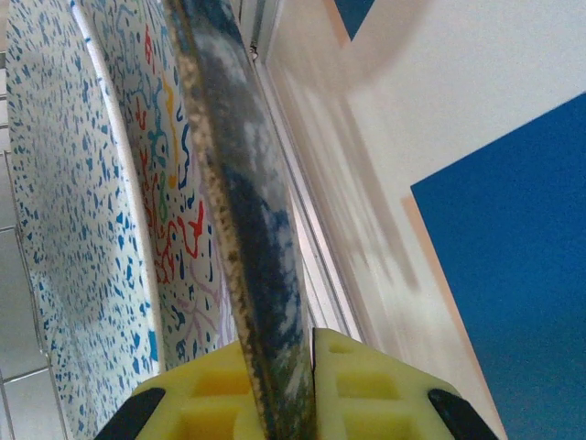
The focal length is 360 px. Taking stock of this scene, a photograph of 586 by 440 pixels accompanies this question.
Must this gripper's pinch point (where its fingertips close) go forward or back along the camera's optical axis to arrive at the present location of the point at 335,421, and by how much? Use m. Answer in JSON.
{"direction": "back", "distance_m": 0.039}

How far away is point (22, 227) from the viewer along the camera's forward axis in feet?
0.893

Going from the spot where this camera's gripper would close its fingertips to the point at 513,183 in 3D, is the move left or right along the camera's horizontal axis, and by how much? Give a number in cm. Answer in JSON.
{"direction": "right", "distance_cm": 10.1}

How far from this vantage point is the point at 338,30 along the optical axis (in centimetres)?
26.1

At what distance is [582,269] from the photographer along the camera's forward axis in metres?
0.145

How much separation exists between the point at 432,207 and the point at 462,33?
97 mm

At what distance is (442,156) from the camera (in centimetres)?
20.1

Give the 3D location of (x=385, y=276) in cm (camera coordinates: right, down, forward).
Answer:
(7.9, 4.7, 30.2)

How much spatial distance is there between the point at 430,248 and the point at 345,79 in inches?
5.51

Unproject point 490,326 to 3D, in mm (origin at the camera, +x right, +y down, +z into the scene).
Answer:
(113, 61, 203)

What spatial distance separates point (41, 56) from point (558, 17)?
0.737ft

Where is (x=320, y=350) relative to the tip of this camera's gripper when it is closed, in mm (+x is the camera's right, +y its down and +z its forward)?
(5, -5, -16)

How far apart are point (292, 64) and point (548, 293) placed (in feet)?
0.950

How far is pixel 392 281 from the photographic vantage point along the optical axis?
29.4 centimetres

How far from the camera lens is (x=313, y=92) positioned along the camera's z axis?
0.327 m

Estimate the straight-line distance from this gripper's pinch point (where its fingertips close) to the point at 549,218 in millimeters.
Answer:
128

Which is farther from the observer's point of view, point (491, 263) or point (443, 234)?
point (443, 234)

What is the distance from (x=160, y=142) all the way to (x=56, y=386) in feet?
0.690

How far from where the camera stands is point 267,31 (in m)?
0.363

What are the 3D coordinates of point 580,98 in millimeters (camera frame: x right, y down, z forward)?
(104, -44, 128)

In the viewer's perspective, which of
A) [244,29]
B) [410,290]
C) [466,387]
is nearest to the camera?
[466,387]

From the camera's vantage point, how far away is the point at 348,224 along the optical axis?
0.341 metres

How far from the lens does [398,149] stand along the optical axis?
0.236 m

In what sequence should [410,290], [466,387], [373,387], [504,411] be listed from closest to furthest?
[373,387] < [504,411] < [466,387] < [410,290]

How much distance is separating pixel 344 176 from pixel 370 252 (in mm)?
71

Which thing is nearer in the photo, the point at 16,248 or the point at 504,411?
the point at 504,411

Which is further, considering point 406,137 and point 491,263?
point 406,137
